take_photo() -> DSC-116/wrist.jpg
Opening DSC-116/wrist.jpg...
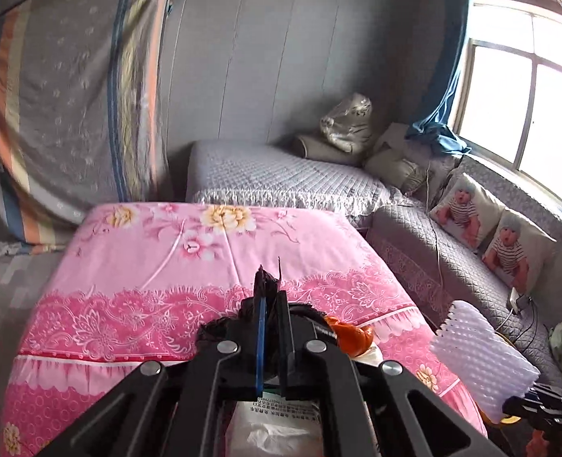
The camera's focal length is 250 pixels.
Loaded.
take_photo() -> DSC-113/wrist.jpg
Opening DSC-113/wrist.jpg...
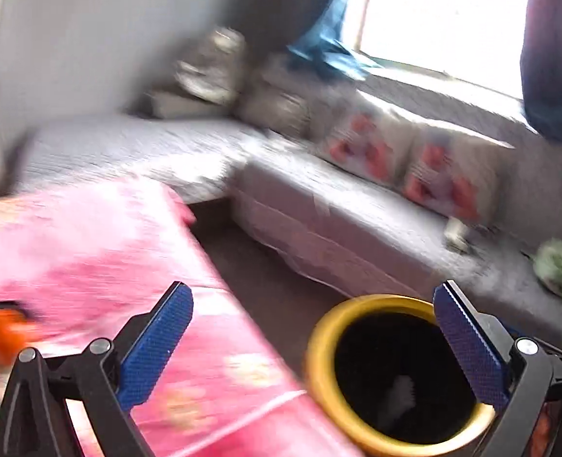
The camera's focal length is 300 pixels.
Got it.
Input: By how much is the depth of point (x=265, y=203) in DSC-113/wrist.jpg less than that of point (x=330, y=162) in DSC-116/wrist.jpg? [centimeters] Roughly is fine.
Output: 71 cm
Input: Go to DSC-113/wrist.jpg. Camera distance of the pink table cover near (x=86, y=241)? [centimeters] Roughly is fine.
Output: 40 cm
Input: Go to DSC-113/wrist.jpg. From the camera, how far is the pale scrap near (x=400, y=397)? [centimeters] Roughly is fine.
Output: 42 cm
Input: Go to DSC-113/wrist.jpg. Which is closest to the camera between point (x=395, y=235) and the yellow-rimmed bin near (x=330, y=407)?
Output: the yellow-rimmed bin near (x=330, y=407)
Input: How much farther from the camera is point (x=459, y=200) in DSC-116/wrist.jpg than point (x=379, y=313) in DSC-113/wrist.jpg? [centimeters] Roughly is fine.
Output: 74 cm
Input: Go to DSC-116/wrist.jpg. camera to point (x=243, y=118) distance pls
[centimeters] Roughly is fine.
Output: 174 cm
